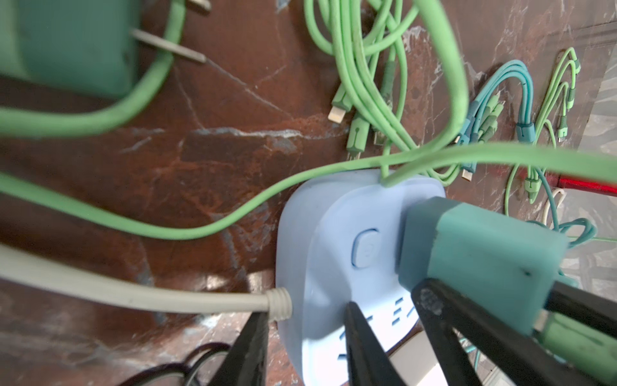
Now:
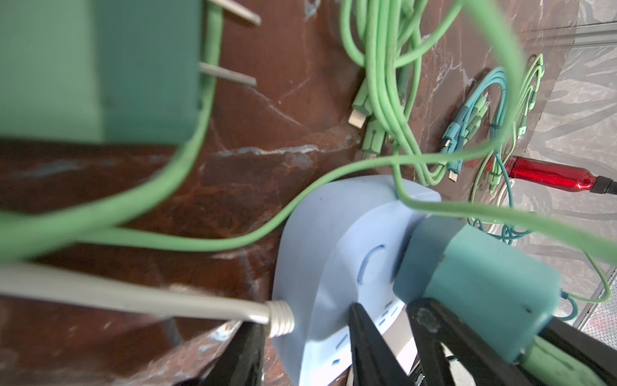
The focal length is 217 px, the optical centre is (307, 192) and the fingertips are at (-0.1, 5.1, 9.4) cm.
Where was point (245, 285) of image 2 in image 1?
[231, 269]
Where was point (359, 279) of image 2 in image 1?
[353, 262]
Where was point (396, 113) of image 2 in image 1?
[375, 100]
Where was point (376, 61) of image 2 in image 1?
[343, 47]
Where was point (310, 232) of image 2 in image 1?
[298, 218]
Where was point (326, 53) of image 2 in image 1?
[302, 43]
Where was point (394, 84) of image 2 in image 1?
[367, 70]
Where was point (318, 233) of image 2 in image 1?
[305, 217]
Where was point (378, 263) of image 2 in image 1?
[373, 247]
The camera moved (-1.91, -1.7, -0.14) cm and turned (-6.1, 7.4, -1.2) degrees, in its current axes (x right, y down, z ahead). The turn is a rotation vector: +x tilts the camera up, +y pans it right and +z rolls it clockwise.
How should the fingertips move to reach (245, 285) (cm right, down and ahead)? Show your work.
Match in image 1: (231, 269)
Lens distortion: small
Corrected for the turn = (231, 269) rotated by (6.1, -7.4, 1.2) degrees = (199, 245)
Shift in x = 199 − 245 = -46 px
Pixels from centre = 199 − 307 = -108 px
Depth = (focal length × move right − pixels from centre × move ahead) / shift = (217 × (-1.91) − (-108) × (-0.14)) / (-46) = (-414.47 − 15.12) / (-46) = -429.59 / (-46) = 9.3 cm
Right of the camera ≈ -2.7 cm
Down from the camera ≈ 3.8 cm
From the fingertips = (right, down, depth) − fingertips = (-2.7, 3.8, 9.3) − (-0.1, 5.1, 9.4) = (-2.6, -1.3, -0.1) cm
If I closed now, would that point be between the fingertips? maybe
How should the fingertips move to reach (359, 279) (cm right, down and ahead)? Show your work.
Match in image 1: (353, 262)
Lens distortion: small
Corrected for the turn = (353, 262) rotated by (6.1, -7.4, 1.2) degrees = (322, 237)
Shift in y = 237 − 279 = -42 px
Pixels from centre = 237 − 192 = 45 px
Depth = (focal length × move down − pixels from centre × move ahead) / shift = (217 × (-1.7) − 45 × (-0.14)) / (-42) = (-368.9 − (-6.3)) / (-42) = -362.6 / (-42) = 8.6 cm
Right of the camera ≈ 2.1 cm
Down from the camera ≈ 3.3 cm
From the fingertips = (right, down, depth) − fingertips = (2.1, 3.3, 8.6) − (-0.1, 5.1, 9.4) = (2.2, -1.8, -0.8) cm
If I closed now, would that point be between the fingertips? no
